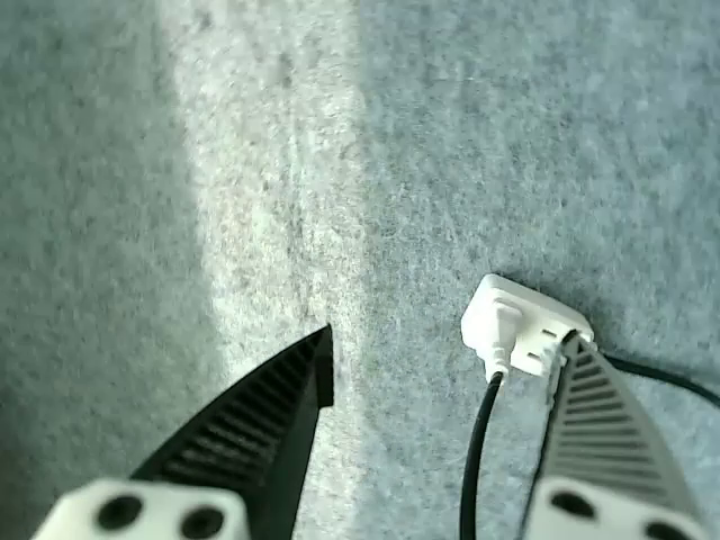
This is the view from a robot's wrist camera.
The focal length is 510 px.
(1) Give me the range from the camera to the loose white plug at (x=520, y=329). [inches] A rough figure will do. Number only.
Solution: 8
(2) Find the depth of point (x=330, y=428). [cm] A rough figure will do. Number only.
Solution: 27
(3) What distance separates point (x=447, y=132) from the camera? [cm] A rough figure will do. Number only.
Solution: 21
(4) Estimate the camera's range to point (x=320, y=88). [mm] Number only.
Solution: 211
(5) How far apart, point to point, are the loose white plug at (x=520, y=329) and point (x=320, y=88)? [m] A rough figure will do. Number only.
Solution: 0.13
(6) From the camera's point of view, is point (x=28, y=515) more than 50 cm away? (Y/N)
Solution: N.
